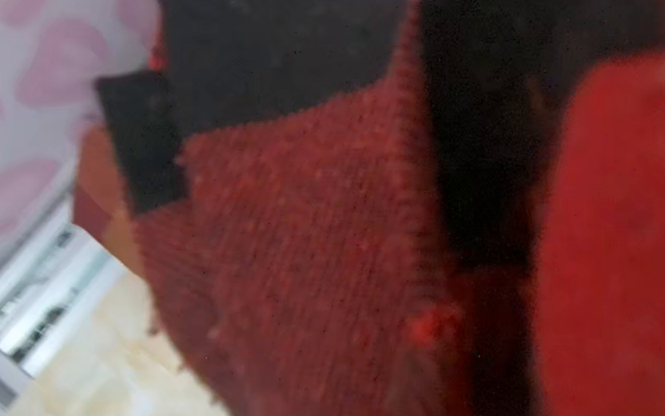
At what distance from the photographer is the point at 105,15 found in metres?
0.325

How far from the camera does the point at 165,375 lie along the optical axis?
1.046ft

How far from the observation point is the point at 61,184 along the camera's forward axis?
15.39 inches

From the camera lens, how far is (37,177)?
0.372 meters

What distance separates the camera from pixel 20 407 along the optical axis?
1.066 ft

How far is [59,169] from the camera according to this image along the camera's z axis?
1.252 feet

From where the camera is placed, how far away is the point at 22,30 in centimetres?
29.3

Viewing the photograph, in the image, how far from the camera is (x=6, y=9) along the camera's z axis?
10.96 inches

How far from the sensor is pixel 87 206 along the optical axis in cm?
30.1
